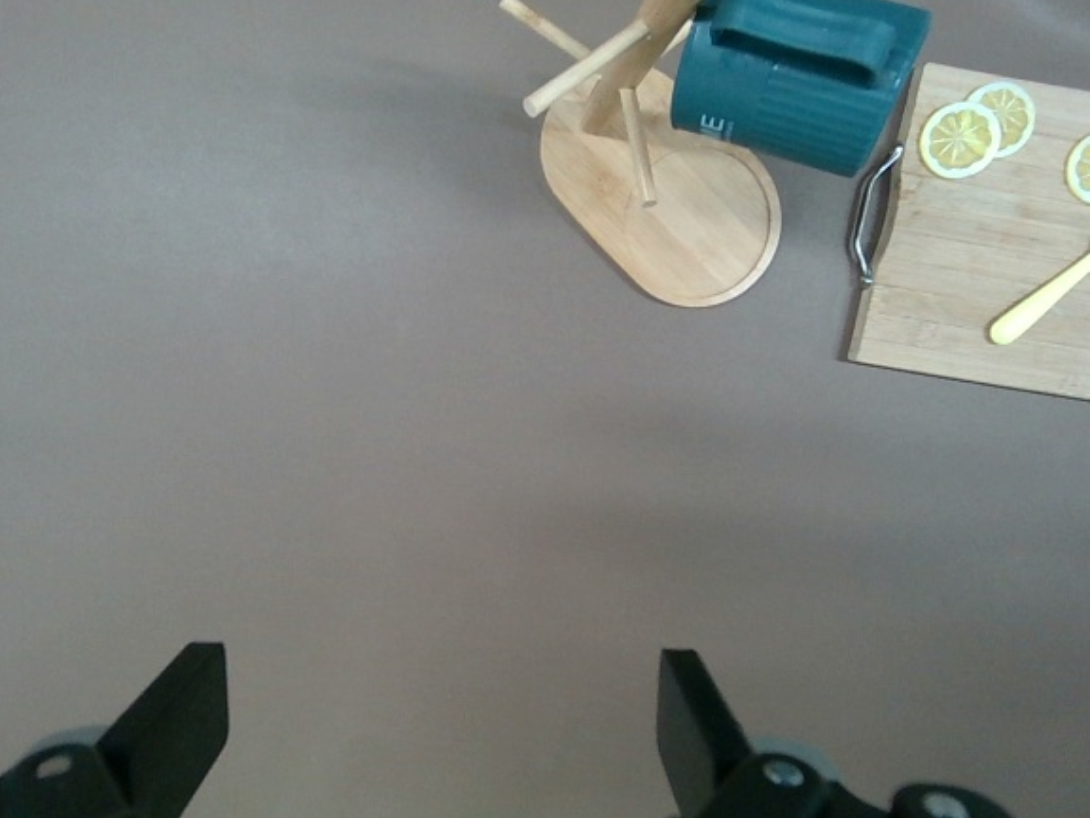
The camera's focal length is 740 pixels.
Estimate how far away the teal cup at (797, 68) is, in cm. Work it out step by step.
Actual size ≈ 9.5 cm
Endpoints: (690, 37), (897, 97)
Size in pixels = √((897 - 690)² + (97 - 37)²) = 216 px
Distance = focal length · actual size / size in pixels = 740 · 9.5 / 216 = 32.5 cm
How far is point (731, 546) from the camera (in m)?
0.65
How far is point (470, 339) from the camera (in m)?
0.61
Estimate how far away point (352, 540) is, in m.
0.64
